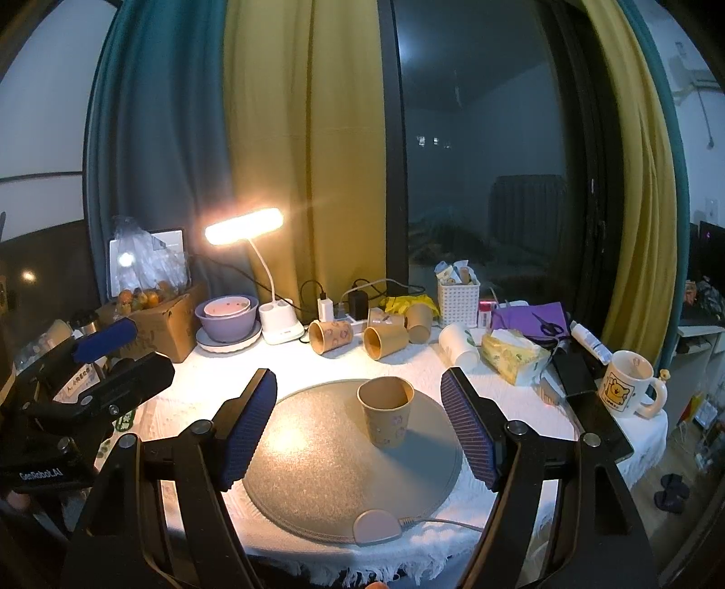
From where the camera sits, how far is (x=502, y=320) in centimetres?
62.1

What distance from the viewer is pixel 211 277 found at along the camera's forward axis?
2.364 feet

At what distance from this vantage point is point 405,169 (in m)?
0.693

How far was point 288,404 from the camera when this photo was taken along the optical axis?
0.447 m

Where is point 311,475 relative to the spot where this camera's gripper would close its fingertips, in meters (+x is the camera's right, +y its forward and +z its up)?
(-0.062, 0.176, -0.197)

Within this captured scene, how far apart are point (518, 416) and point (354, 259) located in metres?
0.518

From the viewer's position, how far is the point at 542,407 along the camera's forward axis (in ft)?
1.219

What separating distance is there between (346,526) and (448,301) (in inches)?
21.63

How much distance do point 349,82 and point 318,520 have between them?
30.99 inches

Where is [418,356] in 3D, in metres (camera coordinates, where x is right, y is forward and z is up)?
(0.130, 0.585, -0.129)

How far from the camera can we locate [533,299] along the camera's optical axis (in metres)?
1.026

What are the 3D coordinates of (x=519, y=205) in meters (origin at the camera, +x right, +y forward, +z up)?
(0.591, 0.864, 0.336)

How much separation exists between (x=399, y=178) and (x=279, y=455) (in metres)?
0.687

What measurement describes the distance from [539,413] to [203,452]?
479mm

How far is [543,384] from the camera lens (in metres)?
0.403

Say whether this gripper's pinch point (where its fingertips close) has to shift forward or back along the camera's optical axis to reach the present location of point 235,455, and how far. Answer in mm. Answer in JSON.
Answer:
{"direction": "back", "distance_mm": 61}

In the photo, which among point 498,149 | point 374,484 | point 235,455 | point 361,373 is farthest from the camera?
point 498,149

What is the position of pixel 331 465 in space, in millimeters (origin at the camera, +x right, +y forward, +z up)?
(-37, 323, -225)

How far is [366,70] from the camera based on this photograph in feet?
1.569

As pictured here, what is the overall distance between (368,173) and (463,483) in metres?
0.628

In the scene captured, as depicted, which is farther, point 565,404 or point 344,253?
point 344,253

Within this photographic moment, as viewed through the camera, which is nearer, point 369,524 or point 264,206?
point 369,524

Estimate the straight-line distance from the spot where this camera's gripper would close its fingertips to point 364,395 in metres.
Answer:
0.251

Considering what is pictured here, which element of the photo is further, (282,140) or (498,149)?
(498,149)

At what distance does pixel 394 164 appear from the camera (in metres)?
0.681

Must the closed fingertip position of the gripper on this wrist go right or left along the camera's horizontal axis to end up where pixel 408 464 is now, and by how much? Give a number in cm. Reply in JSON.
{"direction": "right", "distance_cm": 6.5}

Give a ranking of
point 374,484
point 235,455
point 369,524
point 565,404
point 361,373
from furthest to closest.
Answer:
1. point 361,373
2. point 565,404
3. point 374,484
4. point 369,524
5. point 235,455
